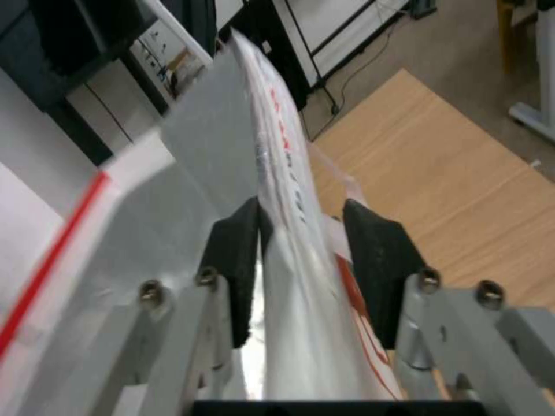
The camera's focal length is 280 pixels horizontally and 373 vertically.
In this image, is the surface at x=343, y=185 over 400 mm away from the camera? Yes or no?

Yes

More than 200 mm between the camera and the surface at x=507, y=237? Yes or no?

Yes

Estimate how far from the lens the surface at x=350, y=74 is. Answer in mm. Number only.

2493

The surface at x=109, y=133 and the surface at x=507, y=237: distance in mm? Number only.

997

